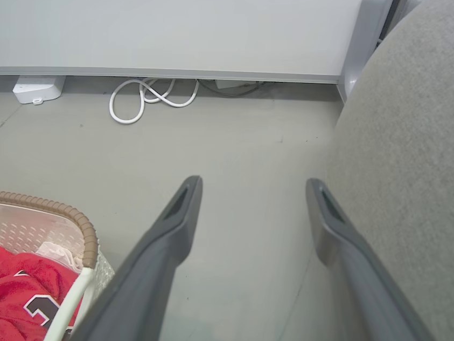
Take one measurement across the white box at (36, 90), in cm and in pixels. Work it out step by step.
Physical span: about 10.2 cm
Edge pixels: (13, 90), (61, 90)
Span in the image = 61 - 13 = 48 px
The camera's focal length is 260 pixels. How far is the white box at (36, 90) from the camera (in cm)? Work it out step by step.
Depth = focal length * physical span / span in the image = 260 * 10.2 / 48 = 55.2 cm
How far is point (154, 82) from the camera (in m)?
0.641
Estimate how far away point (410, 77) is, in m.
0.173
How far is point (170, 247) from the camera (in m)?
0.076
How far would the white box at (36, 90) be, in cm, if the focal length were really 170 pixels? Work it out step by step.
Depth = focal length * physical span / span in the image = 170 * 10.2 / 48 = 36.1 cm
